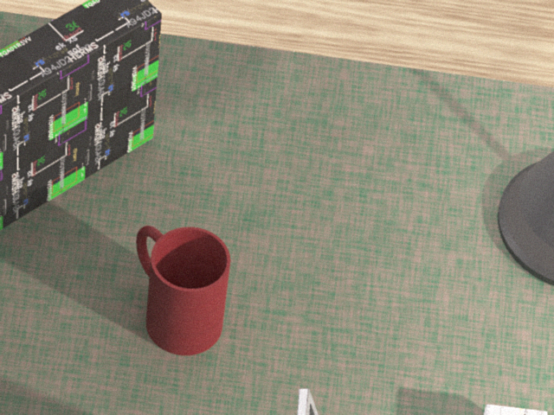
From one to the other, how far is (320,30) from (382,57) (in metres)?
0.10

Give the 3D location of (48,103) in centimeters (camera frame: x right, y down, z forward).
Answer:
(-20.3, -9.3, 227.4)

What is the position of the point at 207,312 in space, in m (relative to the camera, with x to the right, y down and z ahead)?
(-0.062, 0.093, 2.256)

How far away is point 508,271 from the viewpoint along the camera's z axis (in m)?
2.39

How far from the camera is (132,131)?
2.41 metres

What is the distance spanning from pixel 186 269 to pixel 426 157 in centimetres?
29.2

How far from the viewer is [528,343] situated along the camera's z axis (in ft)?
7.69

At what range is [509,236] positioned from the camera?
2394mm

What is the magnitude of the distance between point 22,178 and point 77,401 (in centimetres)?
21.7

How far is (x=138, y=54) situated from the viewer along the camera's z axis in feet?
7.62

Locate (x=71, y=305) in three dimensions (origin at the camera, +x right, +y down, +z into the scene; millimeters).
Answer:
(-187, 90, 2325)

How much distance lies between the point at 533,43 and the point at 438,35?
141mm

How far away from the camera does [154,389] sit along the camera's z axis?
2279mm

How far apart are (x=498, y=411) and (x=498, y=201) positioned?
11.07 inches

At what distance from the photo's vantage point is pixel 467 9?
148.50 inches

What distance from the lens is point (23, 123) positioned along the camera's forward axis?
2.27 metres

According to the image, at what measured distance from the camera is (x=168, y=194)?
241.0 cm

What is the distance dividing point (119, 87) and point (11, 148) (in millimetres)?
124
